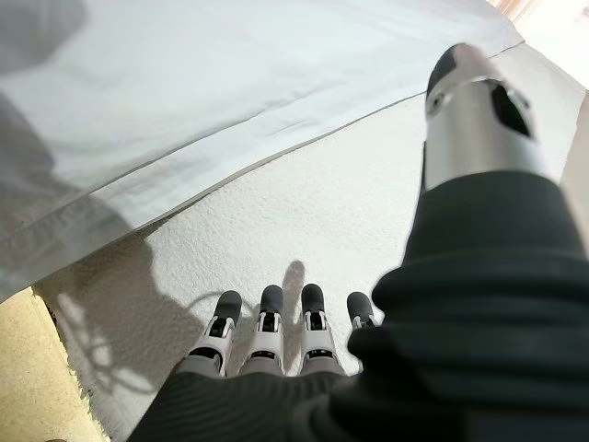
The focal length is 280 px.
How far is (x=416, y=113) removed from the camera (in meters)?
0.415

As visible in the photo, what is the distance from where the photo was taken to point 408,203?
32.8 centimetres

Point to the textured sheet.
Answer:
(304,222)
